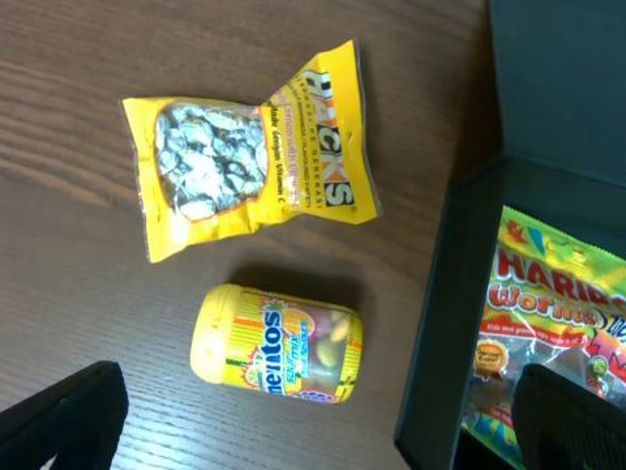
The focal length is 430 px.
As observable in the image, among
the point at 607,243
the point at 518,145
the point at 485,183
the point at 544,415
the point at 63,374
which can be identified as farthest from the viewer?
the point at 607,243

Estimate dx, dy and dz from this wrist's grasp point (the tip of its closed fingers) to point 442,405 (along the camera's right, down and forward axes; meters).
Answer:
(0.071, 0.059, 0.134)

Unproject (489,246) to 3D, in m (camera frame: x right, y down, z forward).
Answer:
(0.094, 0.006, 0.223)

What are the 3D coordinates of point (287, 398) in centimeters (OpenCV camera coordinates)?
(-1.7, 10.9, 28.2)

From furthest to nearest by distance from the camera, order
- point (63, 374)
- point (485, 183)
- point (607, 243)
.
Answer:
1. point (607, 243)
2. point (63, 374)
3. point (485, 183)

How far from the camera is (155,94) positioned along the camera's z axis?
30.0cm

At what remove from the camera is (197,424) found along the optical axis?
0.277 metres

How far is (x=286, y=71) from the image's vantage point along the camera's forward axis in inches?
12.11

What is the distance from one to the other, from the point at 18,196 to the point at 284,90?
19.5 cm

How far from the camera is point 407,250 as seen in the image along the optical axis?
0.298m

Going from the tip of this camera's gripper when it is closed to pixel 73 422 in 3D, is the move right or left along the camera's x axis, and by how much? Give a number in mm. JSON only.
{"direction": "left", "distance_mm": 44}

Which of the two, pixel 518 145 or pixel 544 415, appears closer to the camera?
pixel 544 415

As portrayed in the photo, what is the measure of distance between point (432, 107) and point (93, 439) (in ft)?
0.967

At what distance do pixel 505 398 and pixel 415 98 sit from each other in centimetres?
21.2

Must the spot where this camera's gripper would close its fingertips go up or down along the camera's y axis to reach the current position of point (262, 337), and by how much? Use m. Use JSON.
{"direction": "down", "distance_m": 0.021}

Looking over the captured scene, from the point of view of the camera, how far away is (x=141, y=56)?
303mm

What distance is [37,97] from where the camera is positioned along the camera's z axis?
29.5cm

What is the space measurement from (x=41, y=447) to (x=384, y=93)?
0.294 metres

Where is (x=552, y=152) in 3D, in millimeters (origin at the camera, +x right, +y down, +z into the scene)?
(131, -45, 229)

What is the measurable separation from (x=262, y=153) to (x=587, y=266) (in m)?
0.232

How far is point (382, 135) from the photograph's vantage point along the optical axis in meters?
0.306

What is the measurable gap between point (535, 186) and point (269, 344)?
18.2 cm

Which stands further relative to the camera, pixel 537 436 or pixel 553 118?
pixel 553 118

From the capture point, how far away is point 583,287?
280 millimetres

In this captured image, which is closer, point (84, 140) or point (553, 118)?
point (553, 118)

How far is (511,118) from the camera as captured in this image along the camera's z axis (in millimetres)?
238

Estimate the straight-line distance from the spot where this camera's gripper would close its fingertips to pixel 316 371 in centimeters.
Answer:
14.0
